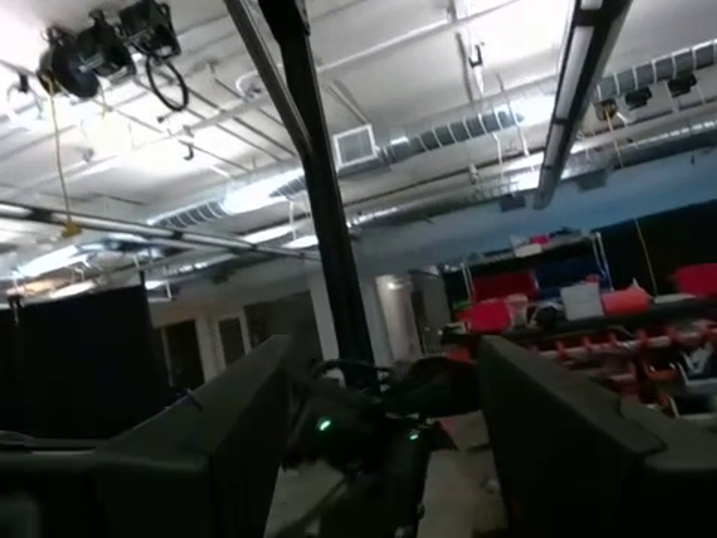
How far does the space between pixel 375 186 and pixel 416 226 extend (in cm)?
64.5

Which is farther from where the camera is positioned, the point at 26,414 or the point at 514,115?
the point at 514,115

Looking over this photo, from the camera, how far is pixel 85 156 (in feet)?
12.255

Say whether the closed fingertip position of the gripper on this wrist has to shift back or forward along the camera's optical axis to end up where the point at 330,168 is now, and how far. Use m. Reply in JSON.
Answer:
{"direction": "forward", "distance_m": 0.552}

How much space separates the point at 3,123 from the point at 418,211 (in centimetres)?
380.8

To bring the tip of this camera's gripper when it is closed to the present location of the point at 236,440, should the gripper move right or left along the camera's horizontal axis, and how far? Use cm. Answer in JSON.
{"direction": "left", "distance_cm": 2.3}

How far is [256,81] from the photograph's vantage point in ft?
10.906

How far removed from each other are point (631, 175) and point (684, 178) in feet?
1.397

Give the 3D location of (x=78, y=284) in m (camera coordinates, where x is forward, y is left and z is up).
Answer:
(5.020, 3.010, -0.168)

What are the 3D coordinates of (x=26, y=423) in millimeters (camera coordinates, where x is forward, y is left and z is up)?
(1821, 1310, -608)

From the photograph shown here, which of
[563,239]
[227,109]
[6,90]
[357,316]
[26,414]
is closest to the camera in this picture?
[357,316]

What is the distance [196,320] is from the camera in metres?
5.369

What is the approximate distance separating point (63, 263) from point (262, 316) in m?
2.148

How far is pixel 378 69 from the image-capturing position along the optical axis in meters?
3.453

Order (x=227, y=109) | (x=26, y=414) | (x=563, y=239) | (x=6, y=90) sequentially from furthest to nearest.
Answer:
(x=563, y=239) → (x=227, y=109) → (x=6, y=90) → (x=26, y=414)

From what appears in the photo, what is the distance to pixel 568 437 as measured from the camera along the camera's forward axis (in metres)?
0.072

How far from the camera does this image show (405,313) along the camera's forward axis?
17.080ft

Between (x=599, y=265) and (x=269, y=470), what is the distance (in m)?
4.607

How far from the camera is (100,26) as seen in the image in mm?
2346

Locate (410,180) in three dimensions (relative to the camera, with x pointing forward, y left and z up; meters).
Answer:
(5.115, -0.530, 0.932)

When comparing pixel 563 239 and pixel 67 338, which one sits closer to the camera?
pixel 67 338

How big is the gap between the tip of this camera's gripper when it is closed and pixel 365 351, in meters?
0.532

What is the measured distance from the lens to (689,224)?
4.349 meters

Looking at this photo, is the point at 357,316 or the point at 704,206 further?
the point at 704,206

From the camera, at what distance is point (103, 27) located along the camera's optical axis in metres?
2.343

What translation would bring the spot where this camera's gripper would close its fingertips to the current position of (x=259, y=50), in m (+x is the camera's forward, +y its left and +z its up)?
(0.458, 0.124, 0.279)

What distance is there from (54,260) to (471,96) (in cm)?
434.7
